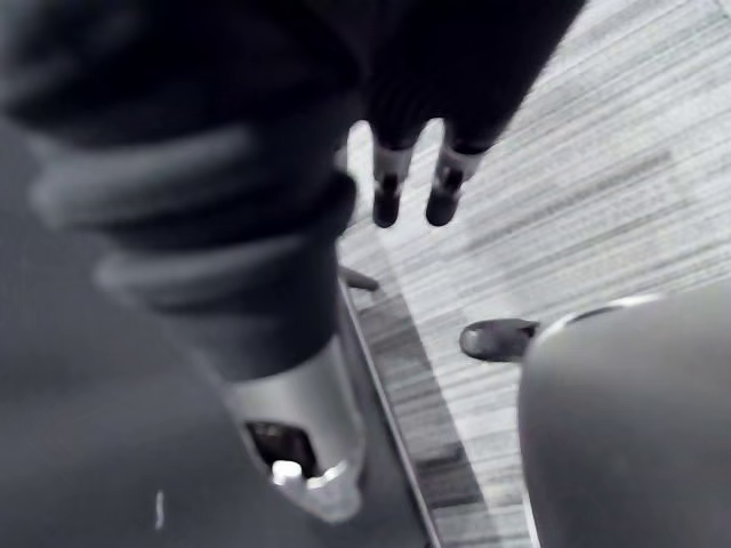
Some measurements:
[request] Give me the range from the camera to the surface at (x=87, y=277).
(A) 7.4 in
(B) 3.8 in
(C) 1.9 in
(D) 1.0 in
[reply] A
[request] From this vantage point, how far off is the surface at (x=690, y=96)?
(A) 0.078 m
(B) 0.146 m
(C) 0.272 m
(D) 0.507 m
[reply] D
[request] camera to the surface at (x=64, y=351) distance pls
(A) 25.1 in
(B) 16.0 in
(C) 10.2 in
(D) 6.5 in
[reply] D
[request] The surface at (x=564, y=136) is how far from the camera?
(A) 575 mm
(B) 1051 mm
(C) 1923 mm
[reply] A
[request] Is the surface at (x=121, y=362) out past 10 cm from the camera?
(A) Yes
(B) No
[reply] A
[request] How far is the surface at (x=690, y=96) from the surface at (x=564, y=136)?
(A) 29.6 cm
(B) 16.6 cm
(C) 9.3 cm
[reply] B
